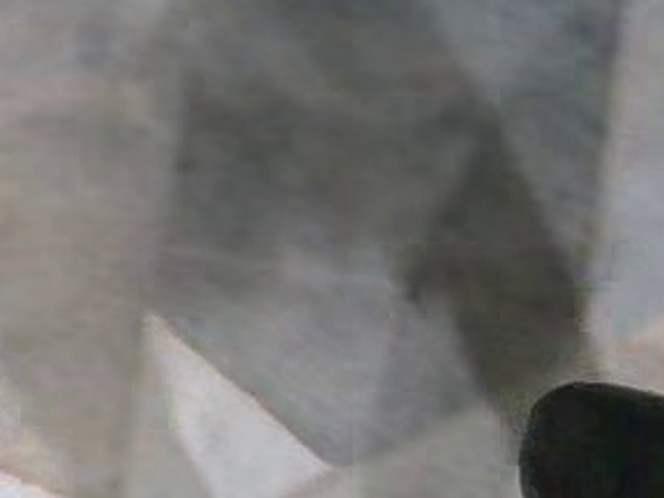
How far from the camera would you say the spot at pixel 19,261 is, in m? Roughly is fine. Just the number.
0.64
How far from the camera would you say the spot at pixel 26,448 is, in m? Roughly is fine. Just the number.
0.61
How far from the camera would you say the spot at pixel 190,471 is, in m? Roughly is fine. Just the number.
0.62
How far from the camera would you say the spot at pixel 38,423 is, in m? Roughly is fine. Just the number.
0.62
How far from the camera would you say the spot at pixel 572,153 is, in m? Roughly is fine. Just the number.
0.69
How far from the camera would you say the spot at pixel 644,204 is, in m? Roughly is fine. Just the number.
0.69
